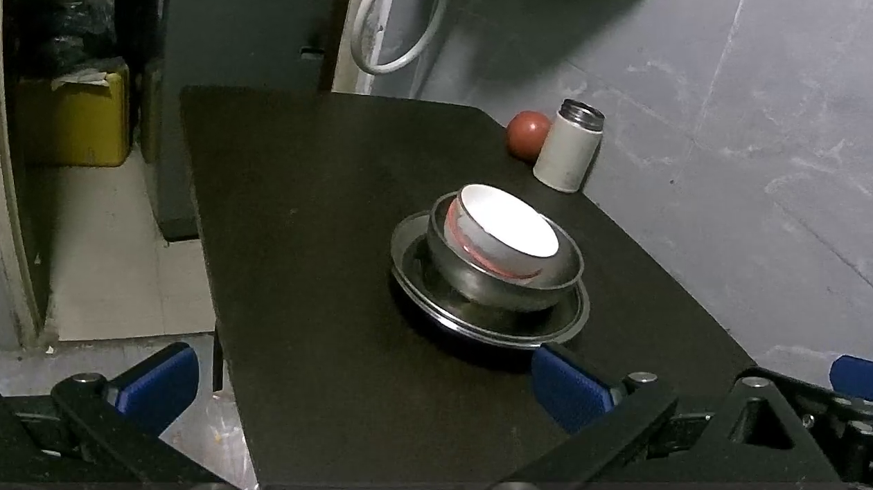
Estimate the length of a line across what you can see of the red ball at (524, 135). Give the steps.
Actual span ≈ 6.9 cm
Edge pixels: (515, 157), (535, 111)
Apparent span = √((535 - 515)² + (157 - 111)²) = 50 px
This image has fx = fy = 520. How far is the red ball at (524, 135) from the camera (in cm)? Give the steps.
Distance from the camera = focal length × actual span / apparent span = 520 × 6.9 / 50 = 71.8 cm
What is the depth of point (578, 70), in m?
0.654
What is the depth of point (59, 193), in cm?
158.8
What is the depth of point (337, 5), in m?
1.046
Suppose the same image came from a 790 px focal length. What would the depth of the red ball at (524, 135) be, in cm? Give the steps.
Distance from the camera = focal length × actual span / apparent span = 790 × 6.9 / 50 = 109.0 cm
